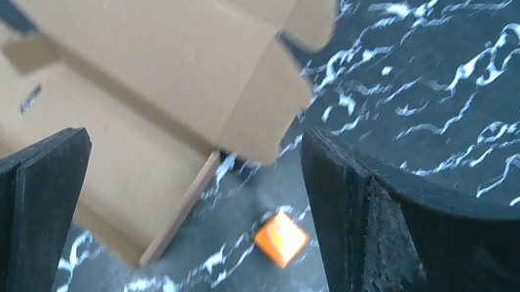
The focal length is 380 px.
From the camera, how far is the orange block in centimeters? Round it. ~27 cm.
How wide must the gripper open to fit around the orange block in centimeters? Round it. ~3 cm.
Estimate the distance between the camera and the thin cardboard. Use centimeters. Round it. ~27 cm.
